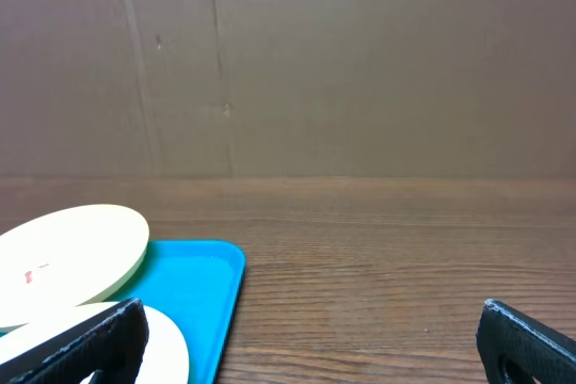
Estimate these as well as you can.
The tray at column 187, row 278 lies ahead of the gripper tips, along the gripper axis, by 233 millimetres.
The white plate at column 59, row 262 lies ahead of the gripper tips, along the gripper axis, by 247 millimetres.
The left/right displacement of the white plate at column 59, row 262 relative to the tool tip is 288 millimetres to the left.
To be in line with the tray, the fingertips should slide 138 millimetres to the left.
